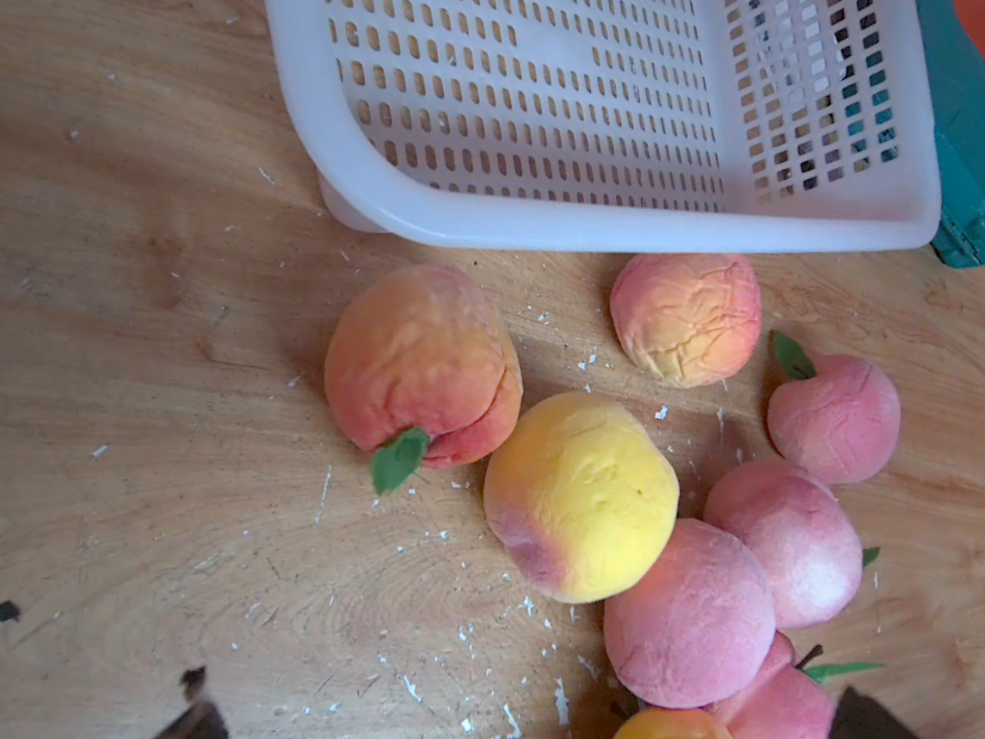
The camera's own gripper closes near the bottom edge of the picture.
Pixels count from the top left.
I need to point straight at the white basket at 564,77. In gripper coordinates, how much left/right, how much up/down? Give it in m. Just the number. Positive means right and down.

(0.031, -0.094)

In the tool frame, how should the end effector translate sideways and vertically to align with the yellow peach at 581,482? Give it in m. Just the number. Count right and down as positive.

(0.027, 0.032)

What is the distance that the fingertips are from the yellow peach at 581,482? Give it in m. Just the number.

0.123

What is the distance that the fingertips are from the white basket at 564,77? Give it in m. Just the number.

0.304

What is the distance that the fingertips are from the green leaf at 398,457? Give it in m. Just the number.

0.121

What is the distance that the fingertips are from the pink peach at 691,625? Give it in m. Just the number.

0.163

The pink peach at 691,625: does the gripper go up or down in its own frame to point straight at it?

down

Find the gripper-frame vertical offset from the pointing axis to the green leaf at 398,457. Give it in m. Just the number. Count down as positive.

0.020

